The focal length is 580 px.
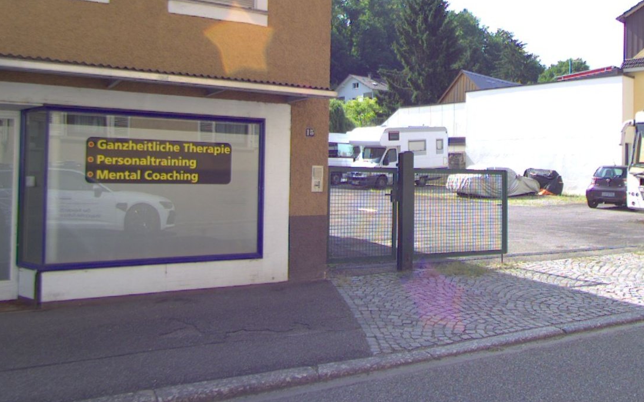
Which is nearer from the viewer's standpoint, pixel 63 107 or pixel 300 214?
pixel 63 107

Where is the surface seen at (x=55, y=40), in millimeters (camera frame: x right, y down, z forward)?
(-2842, -1653, 6294)

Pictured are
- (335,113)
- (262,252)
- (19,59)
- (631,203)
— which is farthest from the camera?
(335,113)

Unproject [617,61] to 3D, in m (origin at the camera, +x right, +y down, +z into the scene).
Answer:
(13.50, -6.12, 25.34)

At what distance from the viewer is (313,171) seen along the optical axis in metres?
7.80

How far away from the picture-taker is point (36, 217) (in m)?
6.30

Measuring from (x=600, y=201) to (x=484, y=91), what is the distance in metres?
11.0

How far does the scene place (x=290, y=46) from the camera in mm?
7556

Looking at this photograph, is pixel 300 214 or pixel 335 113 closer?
pixel 300 214

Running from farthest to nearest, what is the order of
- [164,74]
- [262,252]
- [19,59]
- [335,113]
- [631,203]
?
1. [335,113]
2. [631,203]
3. [262,252]
4. [164,74]
5. [19,59]

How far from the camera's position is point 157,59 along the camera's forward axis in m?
6.79

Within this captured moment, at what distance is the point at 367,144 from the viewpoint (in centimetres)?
2876

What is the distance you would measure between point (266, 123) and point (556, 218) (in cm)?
1025

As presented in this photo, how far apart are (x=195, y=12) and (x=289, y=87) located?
1504 mm

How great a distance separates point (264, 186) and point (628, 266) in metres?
6.02

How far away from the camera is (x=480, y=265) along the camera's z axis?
8.80 meters

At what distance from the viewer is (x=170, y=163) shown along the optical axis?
276 inches

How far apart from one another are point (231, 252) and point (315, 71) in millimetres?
2541

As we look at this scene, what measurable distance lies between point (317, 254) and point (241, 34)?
9.68 feet

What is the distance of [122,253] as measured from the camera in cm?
681

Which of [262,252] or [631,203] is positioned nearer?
[262,252]

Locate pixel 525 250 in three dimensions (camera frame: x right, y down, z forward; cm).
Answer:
(358, 83, 1007)

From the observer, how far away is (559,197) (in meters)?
22.0
